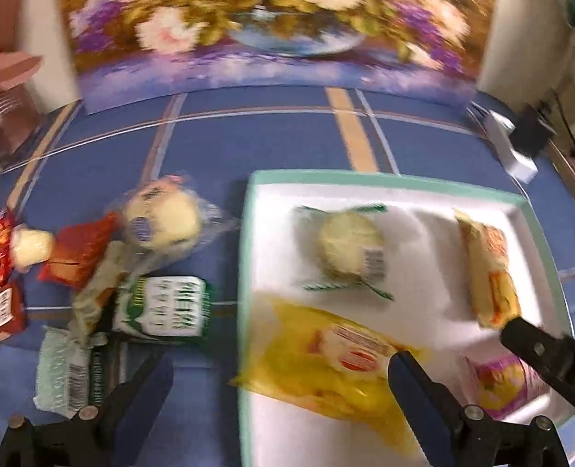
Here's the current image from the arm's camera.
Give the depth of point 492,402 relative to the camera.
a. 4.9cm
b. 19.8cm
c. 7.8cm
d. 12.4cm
d.
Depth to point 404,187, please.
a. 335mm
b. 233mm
b.
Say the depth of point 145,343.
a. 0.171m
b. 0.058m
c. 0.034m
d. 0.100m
a.
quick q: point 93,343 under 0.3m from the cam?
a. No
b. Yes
b.
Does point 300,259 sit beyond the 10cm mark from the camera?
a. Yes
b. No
a.
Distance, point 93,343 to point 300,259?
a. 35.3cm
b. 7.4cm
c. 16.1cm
c.
